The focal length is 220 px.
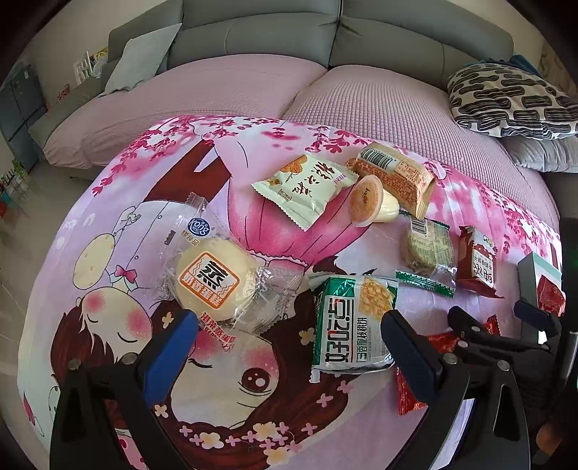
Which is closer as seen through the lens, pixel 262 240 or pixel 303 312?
pixel 303 312

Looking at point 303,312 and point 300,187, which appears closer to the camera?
point 303,312

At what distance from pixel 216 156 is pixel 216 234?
14.3cm

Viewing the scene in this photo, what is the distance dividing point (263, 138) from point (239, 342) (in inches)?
9.24

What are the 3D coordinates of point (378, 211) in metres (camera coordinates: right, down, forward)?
(0.073, -0.030, 0.167)

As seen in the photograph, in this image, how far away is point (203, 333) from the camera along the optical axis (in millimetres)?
150

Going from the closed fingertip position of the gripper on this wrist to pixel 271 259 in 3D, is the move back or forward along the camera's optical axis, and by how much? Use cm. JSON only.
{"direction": "forward", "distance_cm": 4.4}

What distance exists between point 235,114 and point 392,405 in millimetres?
457

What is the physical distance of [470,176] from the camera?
0.260 m

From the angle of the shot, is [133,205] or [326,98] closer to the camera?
[133,205]

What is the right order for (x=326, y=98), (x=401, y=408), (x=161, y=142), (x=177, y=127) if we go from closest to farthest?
1. (x=401, y=408)
2. (x=161, y=142)
3. (x=177, y=127)
4. (x=326, y=98)

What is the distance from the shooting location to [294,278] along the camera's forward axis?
0.553 ft

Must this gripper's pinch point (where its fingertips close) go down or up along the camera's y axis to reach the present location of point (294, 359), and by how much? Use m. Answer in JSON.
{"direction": "down", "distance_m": 0.042}

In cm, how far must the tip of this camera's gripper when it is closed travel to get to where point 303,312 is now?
3.2

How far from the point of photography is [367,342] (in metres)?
0.122

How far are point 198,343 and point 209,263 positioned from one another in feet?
0.228

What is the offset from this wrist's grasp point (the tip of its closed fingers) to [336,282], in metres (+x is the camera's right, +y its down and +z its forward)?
(0.031, -0.013, 0.009)

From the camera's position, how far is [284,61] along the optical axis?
536 mm

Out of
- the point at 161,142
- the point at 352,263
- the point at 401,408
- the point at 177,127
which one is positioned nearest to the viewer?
the point at 401,408

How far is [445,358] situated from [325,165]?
19.1cm

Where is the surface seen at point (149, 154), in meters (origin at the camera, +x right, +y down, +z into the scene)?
(-0.192, -0.131, 0.244)

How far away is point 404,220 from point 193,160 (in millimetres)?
240

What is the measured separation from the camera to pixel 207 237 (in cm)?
13.2

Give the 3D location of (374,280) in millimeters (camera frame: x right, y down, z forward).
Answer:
(59, 21, 142)

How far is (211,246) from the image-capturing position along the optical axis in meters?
0.129

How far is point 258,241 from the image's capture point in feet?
0.593

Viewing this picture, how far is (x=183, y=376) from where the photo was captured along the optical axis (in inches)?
5.21
